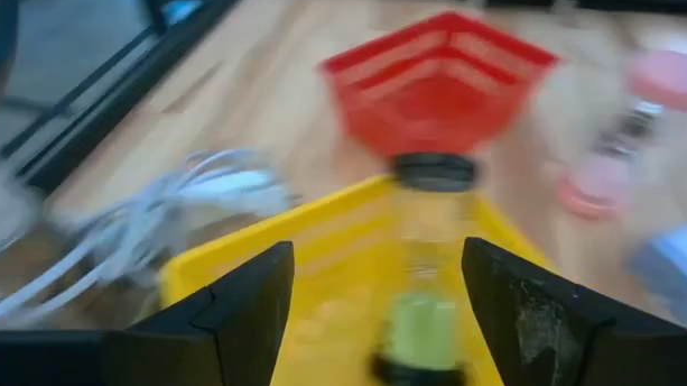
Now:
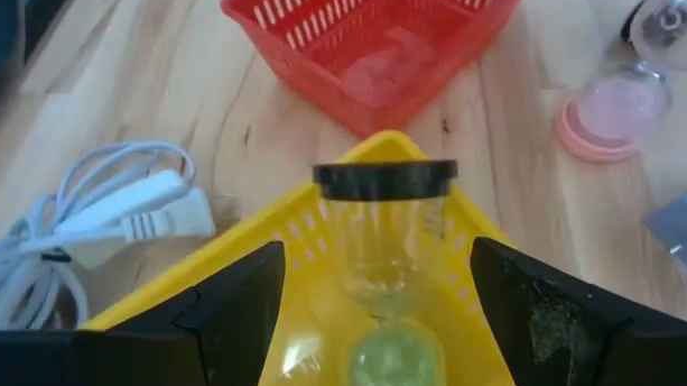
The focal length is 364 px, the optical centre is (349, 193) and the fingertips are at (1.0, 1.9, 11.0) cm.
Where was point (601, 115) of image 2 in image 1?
[592, 179]
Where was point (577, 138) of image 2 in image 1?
[573, 198]
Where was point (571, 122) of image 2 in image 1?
[567, 185]
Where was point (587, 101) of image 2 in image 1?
[580, 169]
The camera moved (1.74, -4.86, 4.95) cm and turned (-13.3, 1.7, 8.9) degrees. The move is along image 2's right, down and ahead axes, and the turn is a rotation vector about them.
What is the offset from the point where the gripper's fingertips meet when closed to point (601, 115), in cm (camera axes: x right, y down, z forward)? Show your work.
In image 1: (592, 179)
Lens distortion: small
Corrected for the turn = (592, 179) rotated by (13.3, -1.7, -8.9) degrees = (576, 55)
Shift in y = 55 - 115 = -60 px
Pixels from centre = 55 - 193 = -138 px
Depth = (focal length * move down - pixels from centre * move ahead) / shift = (364 * (-4.86) - (-138) * 4.95) / (-60) = (-1769.04 - (-683.1)) / (-60) = -1085.94 / (-60) = 18.1 cm
Right of the camera = (x - centre x) * depth / focal length = (601 - 349) * 18.1 / 364 = 12.5 cm
Down from the camera = (y - centre y) * depth / focal length = (115 - 193) * 18.1 / 364 = -3.9 cm
Offset = (right, down, depth) - fingertips = (12.5, -3.9, 18.1) - (1.0, 1.9, 11.0) = (11.5, -5.8, 7.1) cm
If I closed now, would that point be between the fingertips? no
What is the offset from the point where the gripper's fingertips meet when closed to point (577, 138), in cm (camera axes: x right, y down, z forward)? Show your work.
In image 1: (573, 198)
Lens distortion: small
Corrected for the turn = (573, 198) rotated by (13.3, -1.7, -8.9) degrees = (557, 78)
Shift in y = 78 - 138 = -60 px
Pixels from centre = 78 - 193 = -115 px
Depth = (focal length * move down - pixels from centre * move ahead) / shift = (364 * (-4.86) - (-115) * 4.95) / (-60) = (-1769.04 - (-569.25)) / (-60) = -1199.79 / (-60) = 20.0 cm
Right of the camera ~ 12.7 cm
Down from the camera ~ -3.0 cm
Offset = (right, down, depth) - fingertips = (12.7, -3.0, 20.0) - (1.0, 1.9, 11.0) = (11.7, -4.9, 9.0) cm
If I closed now, would that point be between the fingertips? no
